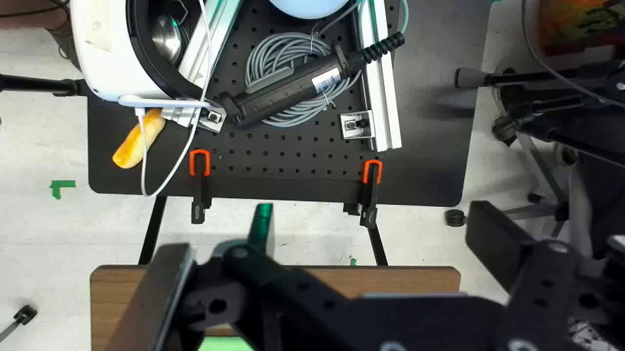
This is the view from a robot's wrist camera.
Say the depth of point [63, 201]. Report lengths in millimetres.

around 1209 millimetres

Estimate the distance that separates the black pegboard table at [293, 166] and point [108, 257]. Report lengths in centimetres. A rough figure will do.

around 102 centimetres

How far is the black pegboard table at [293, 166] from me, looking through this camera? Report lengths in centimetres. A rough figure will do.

around 58 centimetres

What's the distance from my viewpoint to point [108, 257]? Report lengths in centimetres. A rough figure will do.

around 126 centimetres

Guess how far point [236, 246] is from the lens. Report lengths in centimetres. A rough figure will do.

around 11 centimetres

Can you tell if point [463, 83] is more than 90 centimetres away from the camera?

no

